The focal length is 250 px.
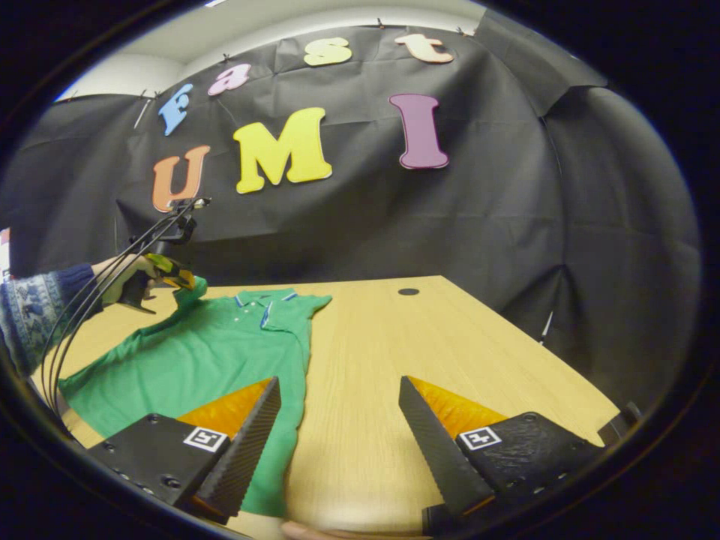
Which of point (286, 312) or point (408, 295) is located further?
point (408, 295)

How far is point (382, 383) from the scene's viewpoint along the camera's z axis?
0.819 feet

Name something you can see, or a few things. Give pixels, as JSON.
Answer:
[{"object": "patterned knit sleeve", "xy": [34, 307]}]

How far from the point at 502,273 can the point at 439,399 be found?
65.1 cm

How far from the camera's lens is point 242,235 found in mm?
735

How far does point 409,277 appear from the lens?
0.717m

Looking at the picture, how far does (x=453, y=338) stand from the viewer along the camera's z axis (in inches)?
13.37

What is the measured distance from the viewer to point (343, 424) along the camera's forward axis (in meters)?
0.185

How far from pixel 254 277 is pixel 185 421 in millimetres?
780

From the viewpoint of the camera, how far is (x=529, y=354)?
0.258 m

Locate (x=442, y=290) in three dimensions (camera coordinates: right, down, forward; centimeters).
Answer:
(21.0, 5.7, 57.8)

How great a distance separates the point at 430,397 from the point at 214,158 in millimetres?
996

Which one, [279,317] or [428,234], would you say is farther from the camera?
[428,234]

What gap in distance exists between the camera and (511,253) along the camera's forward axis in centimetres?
60.5

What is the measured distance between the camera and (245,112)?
63.7cm

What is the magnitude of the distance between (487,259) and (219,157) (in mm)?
1002

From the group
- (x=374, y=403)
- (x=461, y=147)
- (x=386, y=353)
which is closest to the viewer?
(x=374, y=403)

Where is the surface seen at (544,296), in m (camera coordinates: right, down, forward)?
(0.594, 0.089, 0.593)
